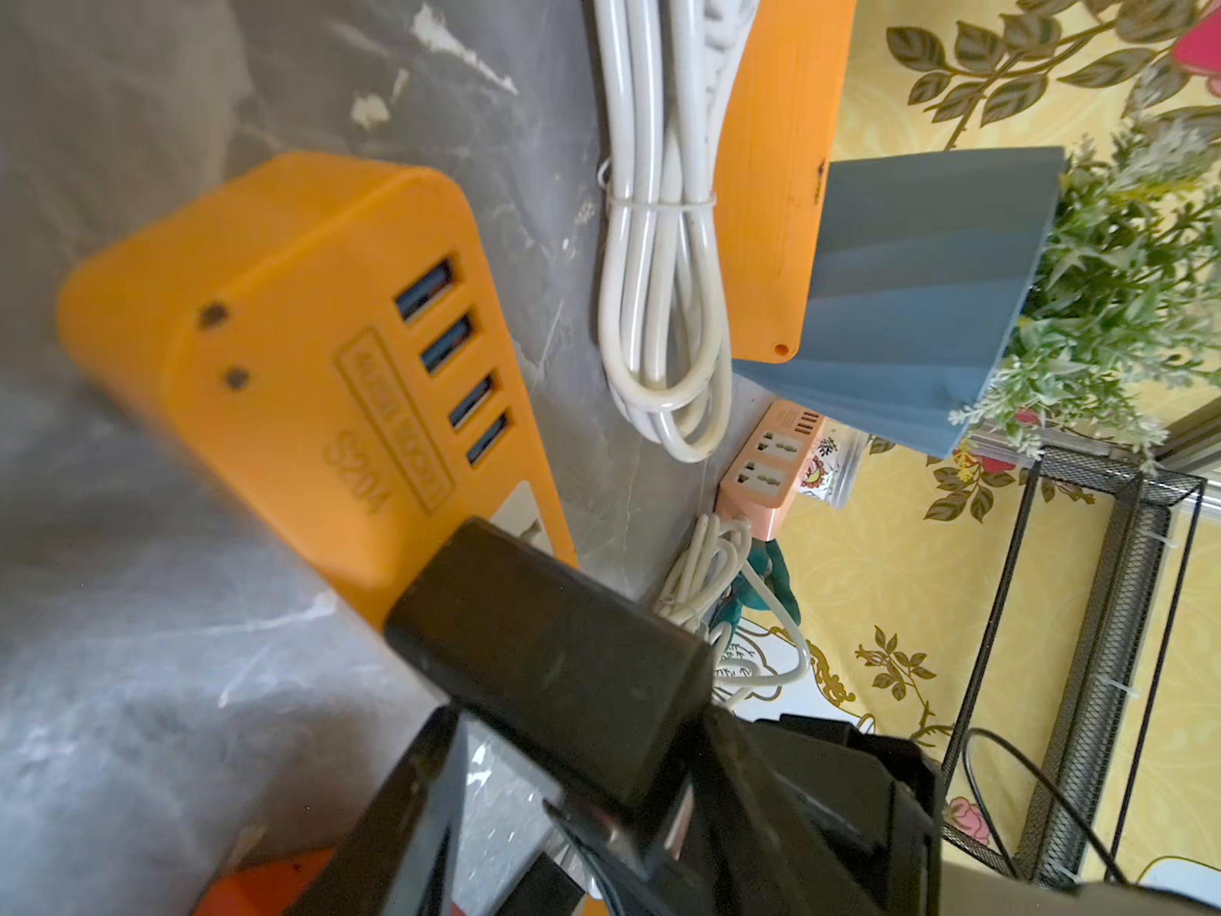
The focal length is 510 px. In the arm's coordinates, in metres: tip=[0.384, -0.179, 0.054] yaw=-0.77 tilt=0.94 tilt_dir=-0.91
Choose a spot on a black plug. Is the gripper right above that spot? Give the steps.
Black plug: at (547, 659)
Where the gripper would land: (570, 733)
Error right in the image ~ -0.002 m
Error up in the image ~ 0.023 m
Image right, in the arm's axes = (cos(yaw), sin(yaw)) = (cos(-0.77), sin(-0.77)) = (0.718, -0.696)
Image up, in the arm's axes = (-sin(yaw), cos(yaw)) = (0.696, 0.718)
Move = error right * image right + error up * image up = -0.002 * (0.718, -0.696) + 0.023 * (0.696, 0.718) = (0.015, 0.018) m
New position = tip + move = (0.384, -0.179) + (0.015, 0.018) = (0.399, -0.161) m
Distance to move = sqrt(0.015**2 + 0.018**2) = 0.023 m
Lined up (within 0.02 m)? 0.023 >= 0.02, so no
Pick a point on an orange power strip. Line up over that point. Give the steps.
Orange power strip: at (276, 357)
Where the gripper would land: (570, 733)
Error right in the image ~ -0.017 m
Error up in the image ~ 0.069 m
Image right, in the arm's axes = (cos(yaw), sin(yaw)) = (cos(-0.77), sin(-0.77)) = (0.718, -0.696)
Image up, in the arm's axes = (-sin(yaw), cos(yaw)) = (0.696, 0.718)
Move = error right * image right + error up * image up = -0.017 * (0.718, -0.696) + 0.069 * (0.696, 0.718) = (0.036, 0.061) m
New position = tip + move = (0.384, -0.179) + (0.036, 0.061) = (0.420, -0.118) m
Distance to move = sqrt(0.036**2 + 0.061**2) = 0.071 m
Lined up before the move (within 0.02 m)? 0.071 >= 0.02, so no
